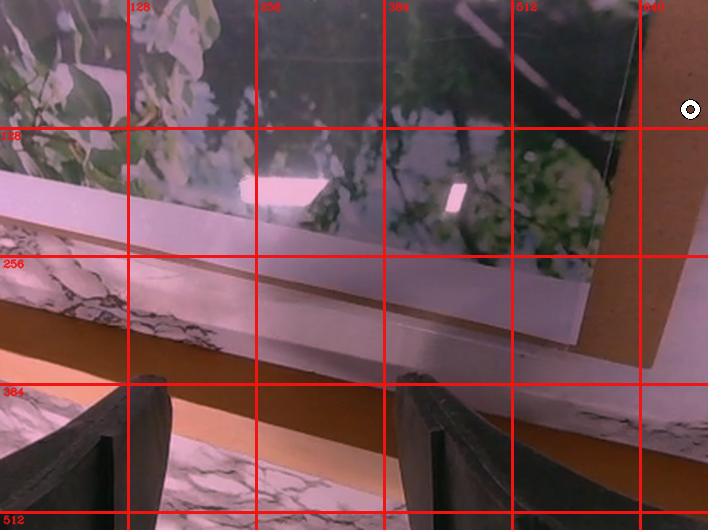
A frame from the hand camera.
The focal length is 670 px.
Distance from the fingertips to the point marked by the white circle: 9.4 cm.
